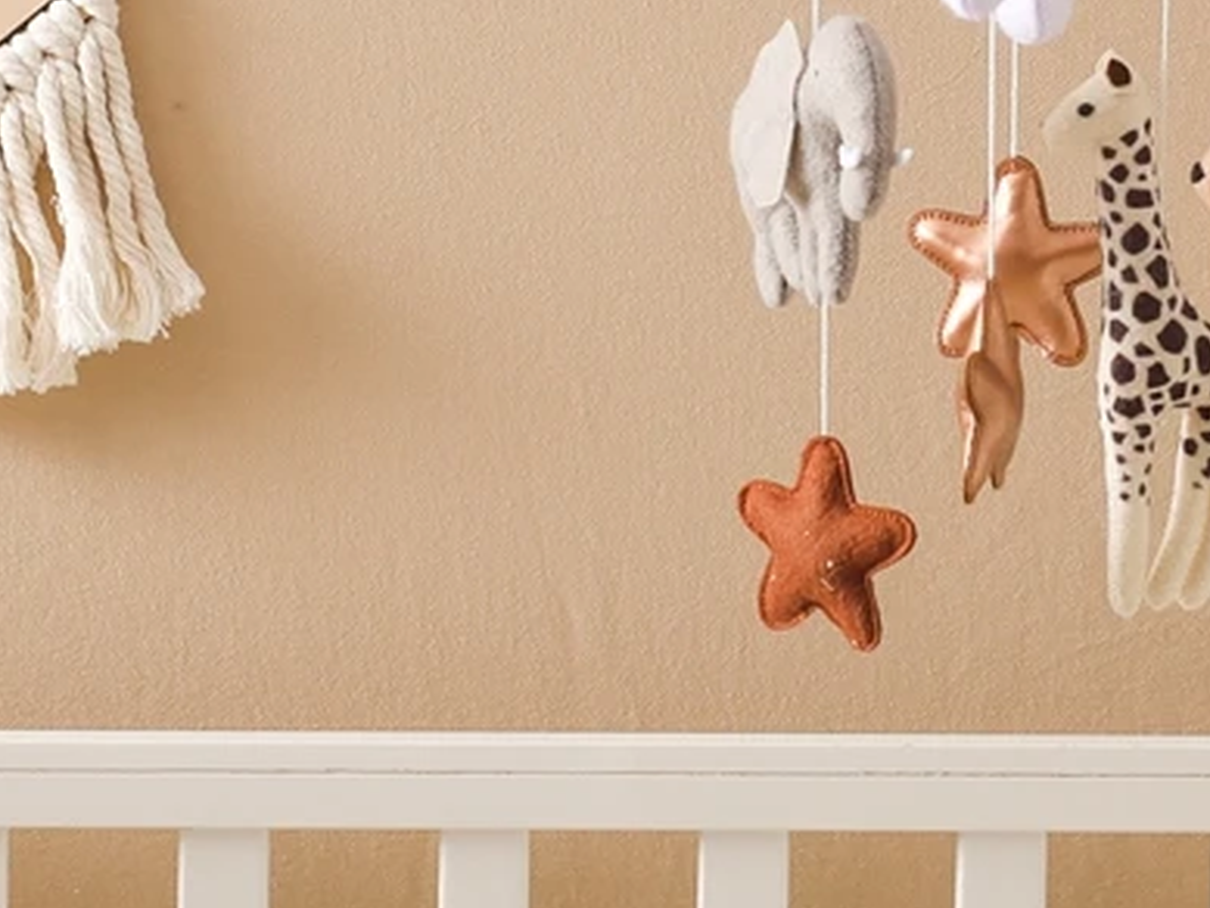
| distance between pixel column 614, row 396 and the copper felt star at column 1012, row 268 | 0.38 m. |
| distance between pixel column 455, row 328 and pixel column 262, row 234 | 0.08 m. |
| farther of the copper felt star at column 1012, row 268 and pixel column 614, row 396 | Pixel column 614, row 396. |
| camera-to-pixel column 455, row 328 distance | 1.87 m. |
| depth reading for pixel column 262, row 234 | 1.86 m. |
